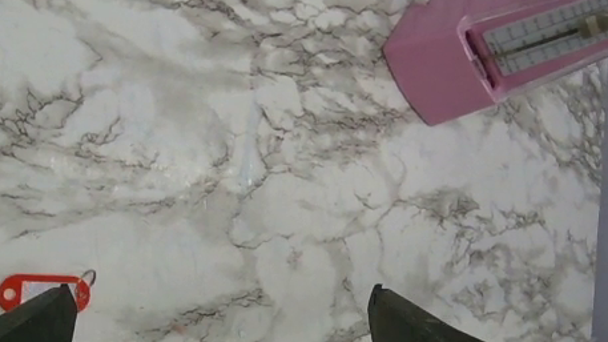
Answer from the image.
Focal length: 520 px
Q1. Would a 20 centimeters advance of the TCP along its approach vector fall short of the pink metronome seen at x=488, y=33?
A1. yes

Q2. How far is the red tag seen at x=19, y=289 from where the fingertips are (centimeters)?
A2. Around 17.4 centimeters, I'd say.

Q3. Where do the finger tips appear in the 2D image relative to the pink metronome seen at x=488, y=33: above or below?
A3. In the 2D image, the finger tips are below the pink metronome seen at x=488, y=33.

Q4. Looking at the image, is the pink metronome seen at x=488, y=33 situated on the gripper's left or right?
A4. Looks like right.

